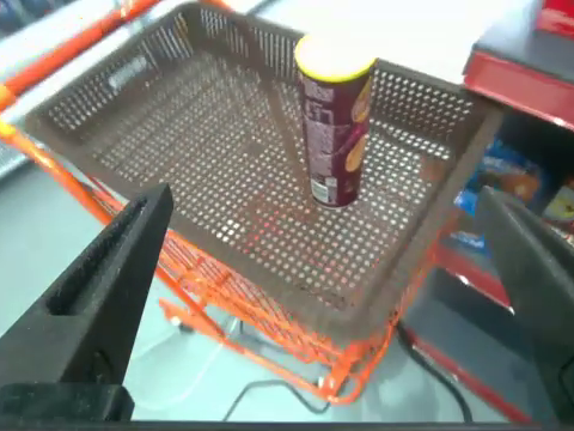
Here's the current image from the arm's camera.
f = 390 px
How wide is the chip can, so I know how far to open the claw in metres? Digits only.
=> 0.064
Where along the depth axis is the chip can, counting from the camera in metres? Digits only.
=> 0.360
